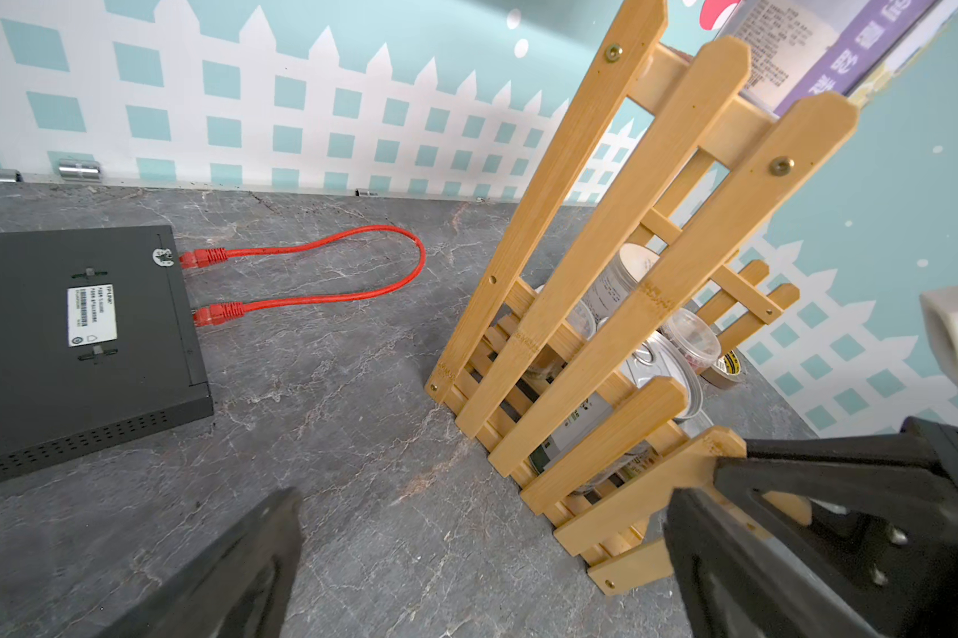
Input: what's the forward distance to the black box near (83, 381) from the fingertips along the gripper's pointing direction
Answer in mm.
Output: 115 millimetres forward.
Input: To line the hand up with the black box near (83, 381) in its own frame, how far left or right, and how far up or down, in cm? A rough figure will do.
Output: The gripper should go 23 centimetres left and 5 centimetres down.
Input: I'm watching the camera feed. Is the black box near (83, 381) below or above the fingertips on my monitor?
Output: The black box near (83, 381) appears above the fingertips in the photo.
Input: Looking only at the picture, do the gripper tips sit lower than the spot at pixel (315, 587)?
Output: No.
